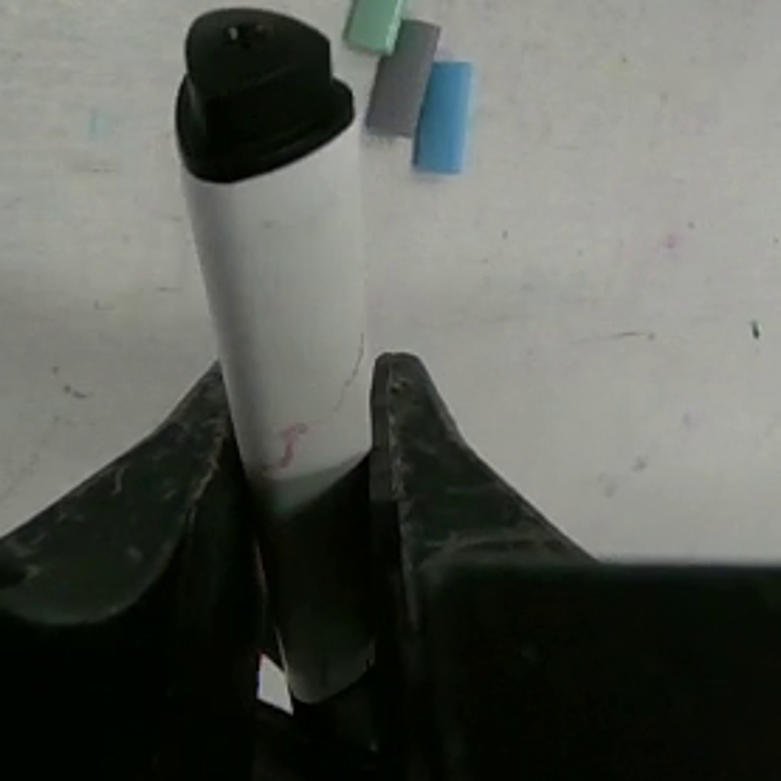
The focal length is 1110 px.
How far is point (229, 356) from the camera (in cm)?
10.1
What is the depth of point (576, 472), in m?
0.38
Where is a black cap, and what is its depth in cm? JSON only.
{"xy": [263, 102], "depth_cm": 8.5}
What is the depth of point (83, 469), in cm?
26.7
